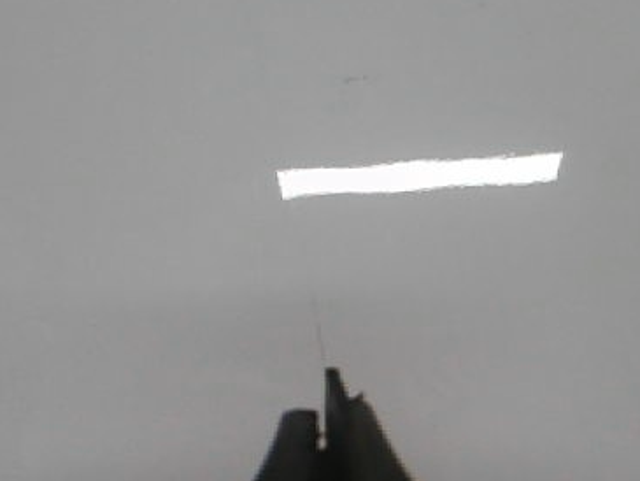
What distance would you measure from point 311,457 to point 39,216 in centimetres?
24.6

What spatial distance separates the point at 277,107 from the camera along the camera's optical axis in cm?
31.5

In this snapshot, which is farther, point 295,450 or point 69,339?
point 69,339

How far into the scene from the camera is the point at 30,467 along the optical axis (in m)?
0.319

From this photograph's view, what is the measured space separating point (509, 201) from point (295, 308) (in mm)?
86

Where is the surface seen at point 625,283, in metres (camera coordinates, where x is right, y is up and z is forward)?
(0.108, -0.015, 0.309)

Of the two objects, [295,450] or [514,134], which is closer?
[295,450]

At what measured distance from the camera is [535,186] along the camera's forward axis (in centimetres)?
31.1

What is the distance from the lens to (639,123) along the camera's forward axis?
1.017ft

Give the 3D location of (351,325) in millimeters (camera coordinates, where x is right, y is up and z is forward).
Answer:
(11, -31, 312)

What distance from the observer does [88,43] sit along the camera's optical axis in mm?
318

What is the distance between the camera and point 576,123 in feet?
1.020

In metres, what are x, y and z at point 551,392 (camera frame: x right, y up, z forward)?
(0.082, -0.054, 0.309)

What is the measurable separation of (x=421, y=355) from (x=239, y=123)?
0.107m

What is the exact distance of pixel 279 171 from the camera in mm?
314

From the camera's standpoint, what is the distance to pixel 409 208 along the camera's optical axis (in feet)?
1.023

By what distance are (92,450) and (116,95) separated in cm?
13.0

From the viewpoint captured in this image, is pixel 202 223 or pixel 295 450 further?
pixel 202 223

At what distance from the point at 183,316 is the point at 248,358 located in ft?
0.093

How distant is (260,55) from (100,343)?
0.395 ft

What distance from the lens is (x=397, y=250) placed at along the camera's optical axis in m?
0.312
